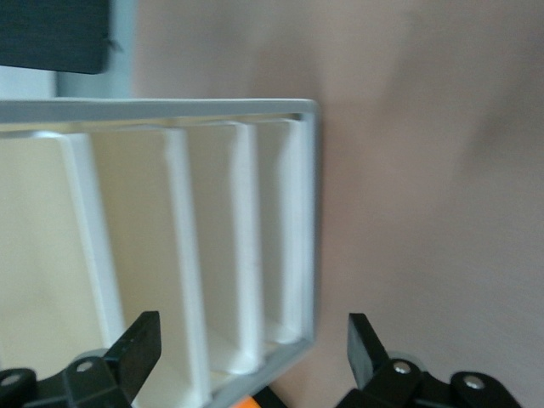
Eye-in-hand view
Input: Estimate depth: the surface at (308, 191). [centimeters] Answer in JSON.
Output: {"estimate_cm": 34.2}
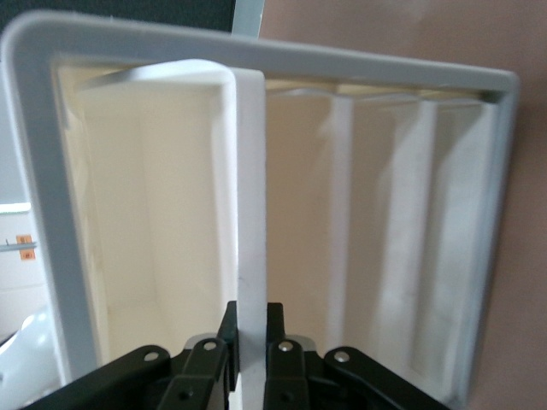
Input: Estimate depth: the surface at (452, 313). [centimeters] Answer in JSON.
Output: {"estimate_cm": 27.6}
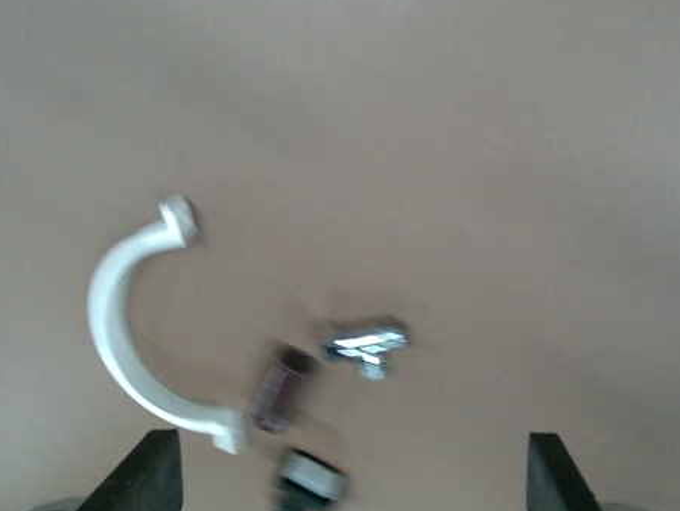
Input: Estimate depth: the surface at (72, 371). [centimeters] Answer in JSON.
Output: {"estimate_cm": 51.7}
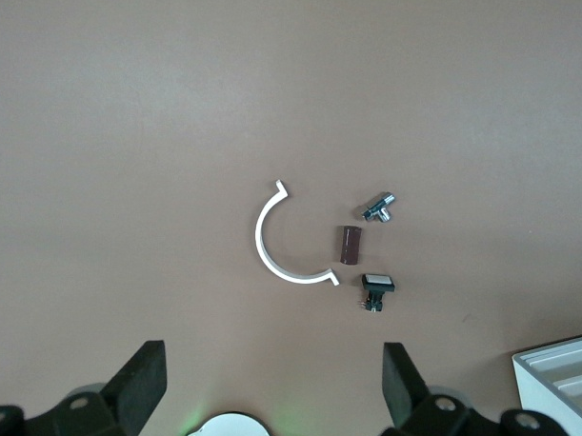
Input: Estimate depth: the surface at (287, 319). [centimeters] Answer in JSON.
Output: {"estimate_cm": 65.6}
